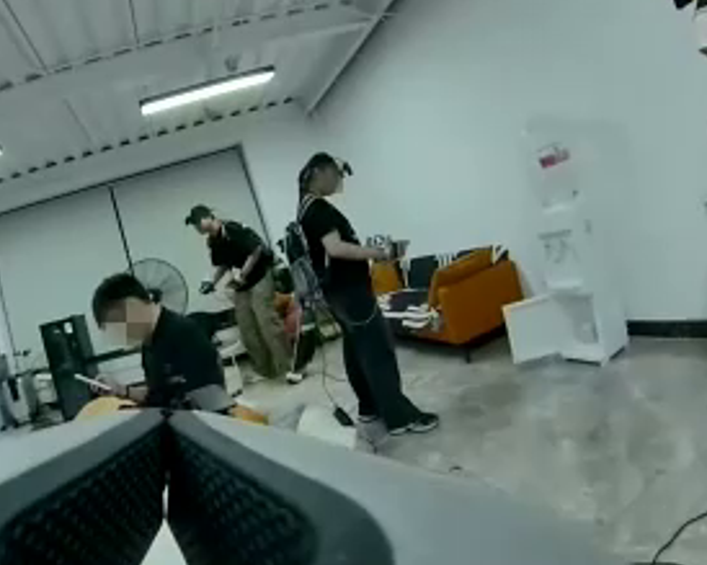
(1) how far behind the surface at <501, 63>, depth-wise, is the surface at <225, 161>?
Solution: 161 cm
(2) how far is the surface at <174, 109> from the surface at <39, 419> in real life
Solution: 356 cm
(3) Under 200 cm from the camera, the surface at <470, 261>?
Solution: no
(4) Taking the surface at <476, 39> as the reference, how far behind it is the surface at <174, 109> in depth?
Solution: 81 cm
